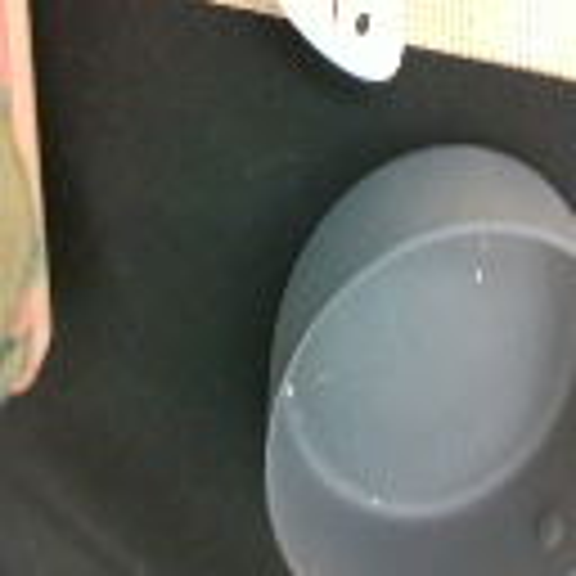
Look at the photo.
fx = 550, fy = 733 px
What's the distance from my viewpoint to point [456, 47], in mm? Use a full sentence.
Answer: Seen from the camera, point [456, 47] lies at a depth of 154 mm.
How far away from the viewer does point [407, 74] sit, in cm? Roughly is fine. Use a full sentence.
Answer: In this image, the depth of point [407, 74] is roughly 16 cm.
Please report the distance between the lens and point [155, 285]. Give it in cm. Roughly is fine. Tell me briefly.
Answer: From the lens, point [155, 285] is about 18 cm away.
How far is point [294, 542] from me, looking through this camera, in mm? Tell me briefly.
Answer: Point [294, 542] is at a depth of 182 mm.
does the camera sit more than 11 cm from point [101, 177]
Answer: yep
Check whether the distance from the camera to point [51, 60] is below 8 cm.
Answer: nope
